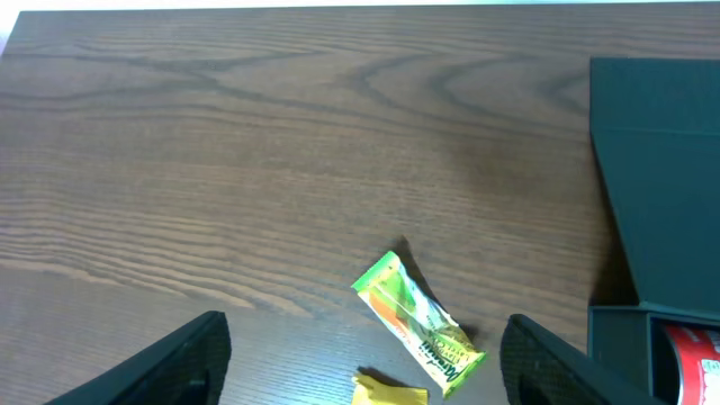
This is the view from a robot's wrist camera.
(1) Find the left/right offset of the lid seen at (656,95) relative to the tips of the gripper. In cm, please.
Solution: right by 27.8
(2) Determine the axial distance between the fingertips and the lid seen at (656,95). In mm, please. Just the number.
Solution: 283
